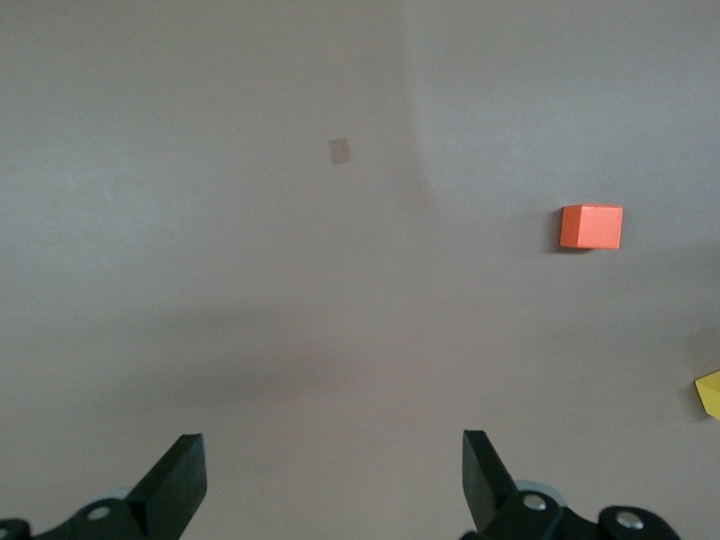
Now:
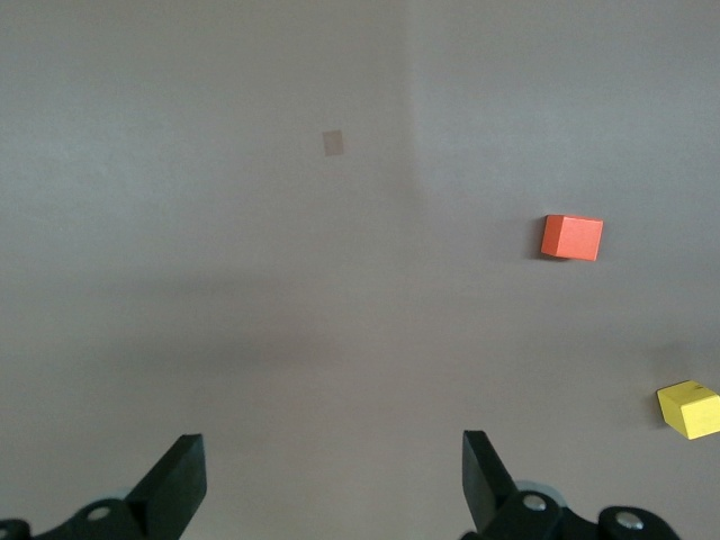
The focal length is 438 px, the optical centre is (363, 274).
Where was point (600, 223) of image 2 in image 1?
[620, 209]
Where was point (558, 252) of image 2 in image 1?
[579, 243]
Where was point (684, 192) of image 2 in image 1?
[703, 173]
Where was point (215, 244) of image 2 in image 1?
[226, 263]
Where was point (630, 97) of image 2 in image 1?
[638, 80]
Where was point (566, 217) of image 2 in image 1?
[584, 206]
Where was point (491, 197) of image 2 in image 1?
[504, 193]
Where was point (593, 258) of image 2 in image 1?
[616, 246]
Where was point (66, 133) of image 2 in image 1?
[71, 162]
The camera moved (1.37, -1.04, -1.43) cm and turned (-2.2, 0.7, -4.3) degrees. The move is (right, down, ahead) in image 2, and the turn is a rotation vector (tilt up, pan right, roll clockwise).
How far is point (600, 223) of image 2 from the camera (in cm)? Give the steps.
In image 1: (620, 209)
Lens distortion: small
Corrected for the turn = (620, 209) rotated by (2.2, -0.7, 4.3) degrees = (619, 212)
Shift in x = 619 - 600 = 19 px
Pixels from centre = 619 - 363 = 256 px
Depth = (focal length * move right - pixels from centre * move ahead) / shift = (438 * 1.37 - 256 * (-1.43)) / 19 = (600.06 - (-366.08)) / 19 = 966.14 / 19 = 50.8 cm
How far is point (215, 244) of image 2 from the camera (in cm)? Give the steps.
In image 1: (226, 263)
Lens distortion: small
Corrected for the turn = (226, 263) rotated by (2.2, -0.7, 4.3) degrees = (222, 236)
Shift in y = 236 - 244 = -8 px, too small to triangulate
Estimated depth ~ 56.1 cm
